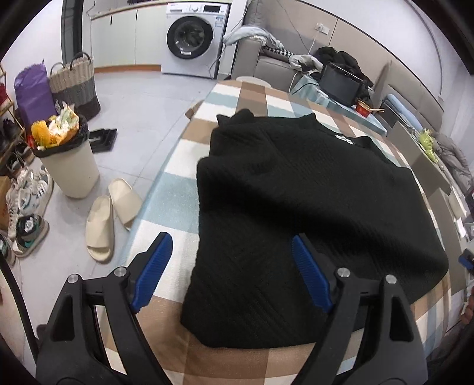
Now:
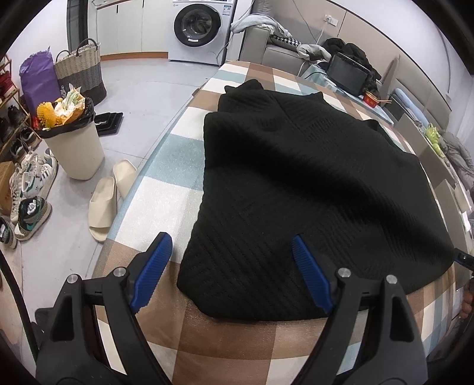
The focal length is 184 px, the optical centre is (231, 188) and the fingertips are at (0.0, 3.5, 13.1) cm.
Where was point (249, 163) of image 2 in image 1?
[241, 208]
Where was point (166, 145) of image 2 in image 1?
[161, 185]
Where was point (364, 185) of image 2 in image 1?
[354, 222]
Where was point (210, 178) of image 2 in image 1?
[204, 223]
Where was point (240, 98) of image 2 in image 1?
[232, 134]
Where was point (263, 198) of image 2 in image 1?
[254, 241]
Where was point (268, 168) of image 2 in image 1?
[259, 211]
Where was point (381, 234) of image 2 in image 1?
[370, 263]
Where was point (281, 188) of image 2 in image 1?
[271, 228]
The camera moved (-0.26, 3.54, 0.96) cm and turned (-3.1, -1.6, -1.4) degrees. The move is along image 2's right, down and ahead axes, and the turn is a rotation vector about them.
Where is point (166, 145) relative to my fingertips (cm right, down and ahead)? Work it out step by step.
In image 1: (161, 185)
Lens distortion: too large to triangulate
Estimated depth: about 21.6 cm
Right of the camera: about -8.1 cm
Down from the camera: about -5.4 cm
Offset = (right, down, depth) - fingertips = (-8.1, -5.4, 21.6) - (0.0, 3.5, 13.1) = (-8.1, -8.9, 8.5) cm
Would the fingertips close on that exact spot? no
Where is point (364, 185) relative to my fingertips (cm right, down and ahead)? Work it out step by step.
In image 1: (354, 222)
Lens distortion: too large to triangulate
Estimated depth: about 15.2 cm
Right of the camera: about 13.7 cm
Down from the camera: about -0.3 cm
Offset = (right, down, depth) - fingertips = (13.7, -0.3, 15.2) - (0.0, 3.5, 13.1) = (13.7, -3.8, 2.1) cm
Would the fingertips close on that exact spot? no
